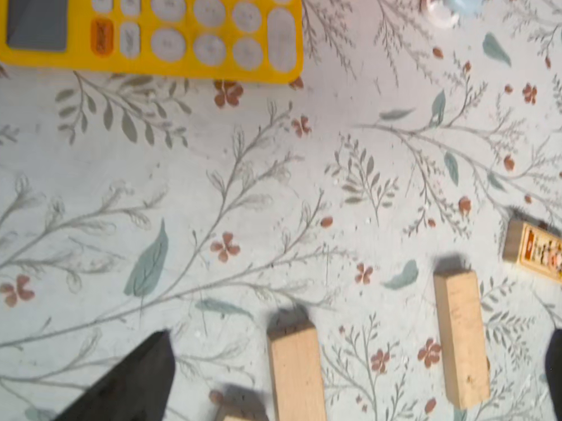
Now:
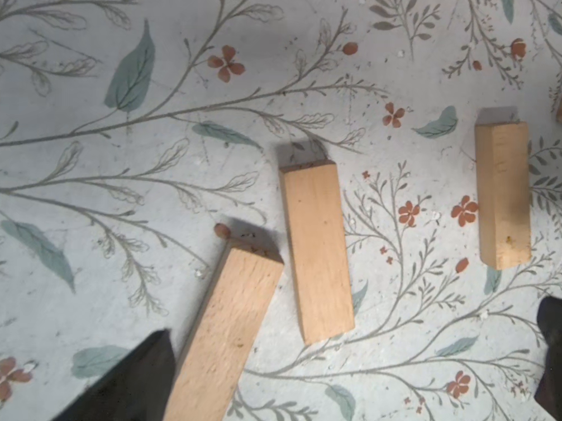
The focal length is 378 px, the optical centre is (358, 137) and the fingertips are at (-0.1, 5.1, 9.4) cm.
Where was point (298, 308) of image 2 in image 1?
out of view
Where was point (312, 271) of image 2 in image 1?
out of view
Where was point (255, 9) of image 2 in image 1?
[250, 200]
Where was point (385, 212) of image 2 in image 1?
[359, 362]
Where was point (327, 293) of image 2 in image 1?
out of view
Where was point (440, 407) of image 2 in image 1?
out of view
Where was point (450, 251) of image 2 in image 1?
[419, 393]
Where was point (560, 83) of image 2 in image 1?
[502, 229]
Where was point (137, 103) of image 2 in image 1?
[150, 289]
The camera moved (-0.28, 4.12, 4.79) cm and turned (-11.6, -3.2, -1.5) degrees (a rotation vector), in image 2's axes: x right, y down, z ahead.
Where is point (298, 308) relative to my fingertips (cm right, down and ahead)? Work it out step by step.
Match in image 1: out of view, so can't triangulate
Estimated depth ≈ 17.7 cm
Right of the camera ≈ -2.8 cm
Down from the camera ≈ 7.5 cm
From the fingertips = (right, down, depth) - fingertips = (-2.8, 7.5, 17.7) - (-0.1, 5.1, 9.4) = (-2.7, 2.4, 8.3) cm
If I closed now, would that point be between the fingertips? no
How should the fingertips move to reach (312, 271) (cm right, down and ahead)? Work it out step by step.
Match in image 1: out of view, so can't triangulate
Estimated depth ≈ 17.1 cm
Right of the camera ≈ -2.1 cm
Down from the camera ≈ 5.7 cm
From the fingertips = (right, down, depth) - fingertips = (-2.1, 5.7, 17.1) - (-0.1, 5.1, 9.4) = (-2.0, 0.6, 7.7) cm
If I closed now, would that point be between the fingertips? no
